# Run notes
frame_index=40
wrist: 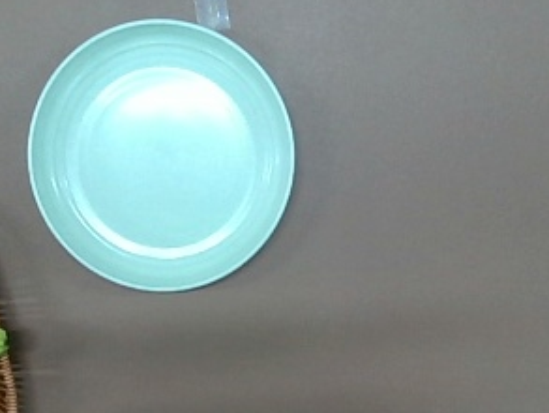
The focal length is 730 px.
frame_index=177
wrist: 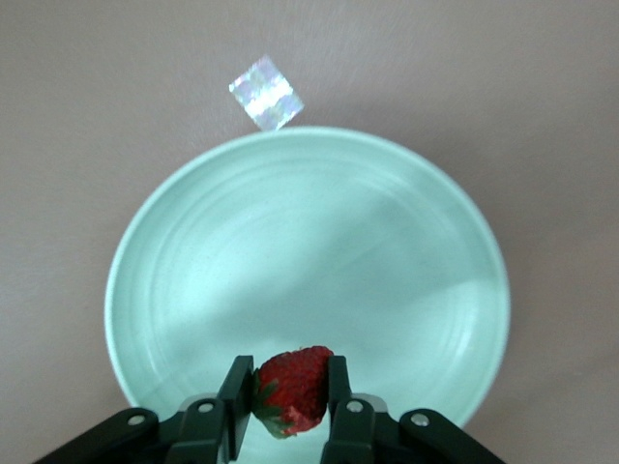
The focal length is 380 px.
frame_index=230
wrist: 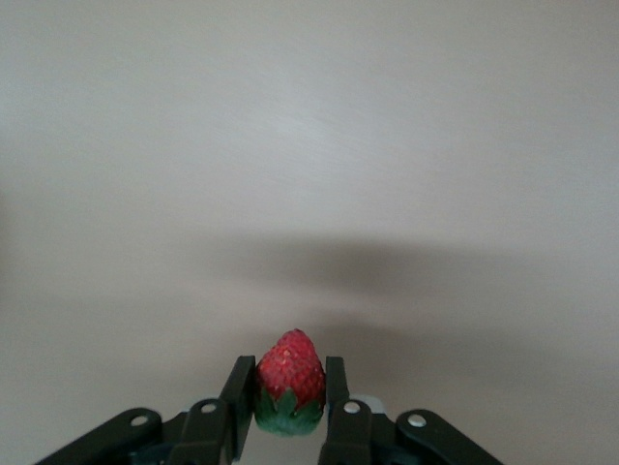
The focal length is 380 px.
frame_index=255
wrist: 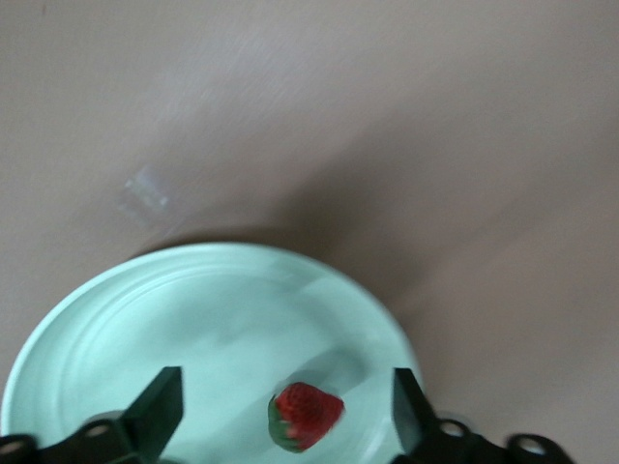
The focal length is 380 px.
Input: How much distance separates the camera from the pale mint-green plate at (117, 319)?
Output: 17.5 centimetres from the camera.
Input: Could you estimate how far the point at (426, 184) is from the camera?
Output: Maybe 18.6 centimetres.
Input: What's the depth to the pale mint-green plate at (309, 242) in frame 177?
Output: It's roughly 19.1 centimetres from the lens.
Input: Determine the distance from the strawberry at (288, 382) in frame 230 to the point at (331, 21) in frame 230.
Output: 21.0 centimetres or so.
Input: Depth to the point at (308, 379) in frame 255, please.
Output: That's 19.8 centimetres.
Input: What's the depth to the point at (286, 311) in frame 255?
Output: 18.6 centimetres.
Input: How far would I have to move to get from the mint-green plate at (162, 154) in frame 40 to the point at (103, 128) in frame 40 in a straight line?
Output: Roughly 4.8 centimetres.
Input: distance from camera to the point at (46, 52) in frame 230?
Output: It's roughly 24.6 centimetres from the lens.
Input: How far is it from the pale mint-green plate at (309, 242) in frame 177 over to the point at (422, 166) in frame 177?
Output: Just about 6.5 centimetres.
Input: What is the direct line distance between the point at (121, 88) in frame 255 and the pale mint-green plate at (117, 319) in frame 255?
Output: Approximately 10.4 centimetres.
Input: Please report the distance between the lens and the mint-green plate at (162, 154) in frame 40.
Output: About 55.4 centimetres.
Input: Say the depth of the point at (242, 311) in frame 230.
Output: About 25.6 centimetres.
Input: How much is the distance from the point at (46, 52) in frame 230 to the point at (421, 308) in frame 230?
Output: Approximately 29.9 centimetres.
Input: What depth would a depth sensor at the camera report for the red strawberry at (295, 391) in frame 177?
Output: It's 13.8 centimetres away.
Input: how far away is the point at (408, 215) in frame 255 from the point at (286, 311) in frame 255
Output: It's about 7.8 centimetres.
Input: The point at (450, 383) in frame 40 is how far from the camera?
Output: 57.9 centimetres.
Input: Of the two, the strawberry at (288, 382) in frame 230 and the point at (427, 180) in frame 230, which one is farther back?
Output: I'd go with the point at (427, 180) in frame 230.
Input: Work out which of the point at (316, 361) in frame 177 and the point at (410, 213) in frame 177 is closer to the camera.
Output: It looks like the point at (316, 361) in frame 177 is nearer.
